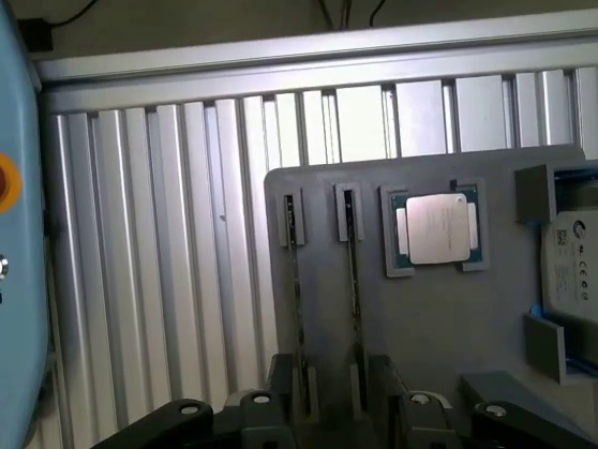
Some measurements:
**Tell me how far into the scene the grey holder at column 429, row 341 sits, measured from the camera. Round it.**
about 0.27 meters

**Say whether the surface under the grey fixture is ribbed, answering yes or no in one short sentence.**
Yes, the surface under the fixture is ribbed.

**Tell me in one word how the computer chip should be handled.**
Gently

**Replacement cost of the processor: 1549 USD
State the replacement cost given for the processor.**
1549 USD

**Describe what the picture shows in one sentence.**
A black gripper is over a grey fixture holding a processor, two upright thin boards and a drive, on a ribbed metal table.

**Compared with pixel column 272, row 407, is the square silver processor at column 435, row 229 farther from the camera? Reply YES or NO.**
YES

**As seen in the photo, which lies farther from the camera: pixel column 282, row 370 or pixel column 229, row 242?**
pixel column 229, row 242

